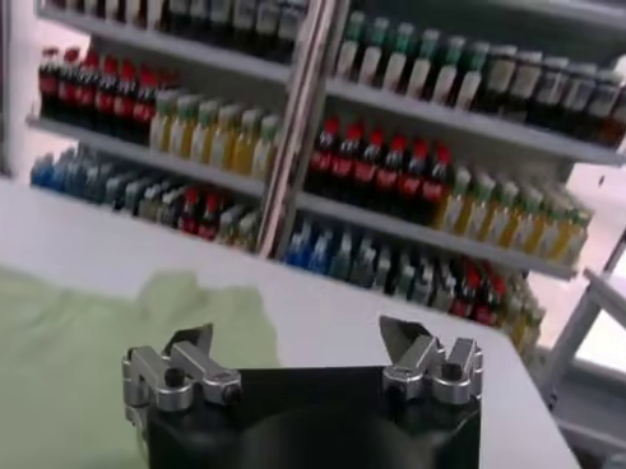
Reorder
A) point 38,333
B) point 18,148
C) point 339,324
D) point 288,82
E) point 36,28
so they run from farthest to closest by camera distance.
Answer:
point 18,148
point 36,28
point 288,82
point 339,324
point 38,333

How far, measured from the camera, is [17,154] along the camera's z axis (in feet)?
7.07

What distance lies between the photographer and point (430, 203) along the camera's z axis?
1.34 metres

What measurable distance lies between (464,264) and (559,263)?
28.5 centimetres

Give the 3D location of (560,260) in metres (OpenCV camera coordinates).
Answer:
(0.750, 0.080, 1.323)

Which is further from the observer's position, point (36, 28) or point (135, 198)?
point (36, 28)

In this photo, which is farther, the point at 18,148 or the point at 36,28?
the point at 18,148

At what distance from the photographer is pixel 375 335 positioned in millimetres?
561

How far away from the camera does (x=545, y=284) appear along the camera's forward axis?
1778 millimetres

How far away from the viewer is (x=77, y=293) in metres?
0.47

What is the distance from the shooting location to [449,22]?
1.47 metres

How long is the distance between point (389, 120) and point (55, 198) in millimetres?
1178

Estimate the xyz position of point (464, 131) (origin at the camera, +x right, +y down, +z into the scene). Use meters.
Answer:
(0.542, -0.368, 1.553)

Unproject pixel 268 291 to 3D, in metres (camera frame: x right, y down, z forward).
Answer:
(-0.064, 0.080, 0.592)

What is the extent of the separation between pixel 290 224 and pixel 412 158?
432 millimetres

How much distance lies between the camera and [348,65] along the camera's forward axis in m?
1.26

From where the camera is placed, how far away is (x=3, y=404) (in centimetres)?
31.6

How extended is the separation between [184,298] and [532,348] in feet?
4.24

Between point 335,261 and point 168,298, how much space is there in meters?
0.94

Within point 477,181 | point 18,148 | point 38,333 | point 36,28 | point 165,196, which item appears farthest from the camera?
point 18,148

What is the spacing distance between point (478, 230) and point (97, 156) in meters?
1.44

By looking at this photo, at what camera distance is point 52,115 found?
141.5 cm

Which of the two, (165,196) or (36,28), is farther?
(36,28)
